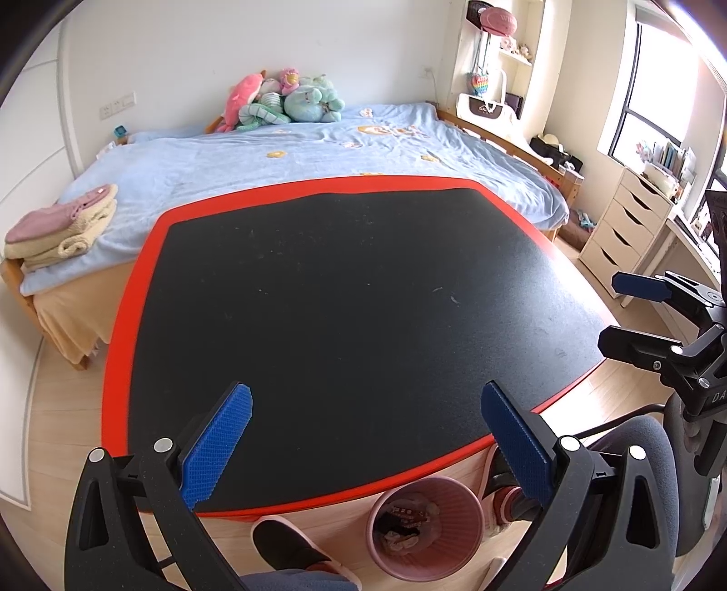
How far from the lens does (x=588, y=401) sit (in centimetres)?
73.4

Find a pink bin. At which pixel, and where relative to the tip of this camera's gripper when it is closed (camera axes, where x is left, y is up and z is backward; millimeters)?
[425, 527], offset (-133, -463, -349)

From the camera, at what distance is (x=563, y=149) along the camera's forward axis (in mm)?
1526

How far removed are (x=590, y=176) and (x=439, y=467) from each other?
7.725 feet

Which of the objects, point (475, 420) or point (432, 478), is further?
point (432, 478)

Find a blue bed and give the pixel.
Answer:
[281,155]

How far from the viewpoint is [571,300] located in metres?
0.35

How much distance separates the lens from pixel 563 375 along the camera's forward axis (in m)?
0.27

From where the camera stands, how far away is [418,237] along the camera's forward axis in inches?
16.11

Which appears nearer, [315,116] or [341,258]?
[341,258]

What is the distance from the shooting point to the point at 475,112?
129.8 centimetres

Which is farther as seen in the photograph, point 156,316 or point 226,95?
point 226,95

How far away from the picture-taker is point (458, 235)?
42.5 centimetres

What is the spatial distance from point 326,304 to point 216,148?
38.70 inches

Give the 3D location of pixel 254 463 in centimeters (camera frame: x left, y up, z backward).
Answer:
(9.1, -12.7, -18.9)

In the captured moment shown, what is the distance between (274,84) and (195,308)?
1.35 meters

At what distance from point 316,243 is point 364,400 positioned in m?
0.23

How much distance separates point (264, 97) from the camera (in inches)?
38.73

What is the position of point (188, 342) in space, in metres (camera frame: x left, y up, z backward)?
(0.191, -0.037, -0.254)
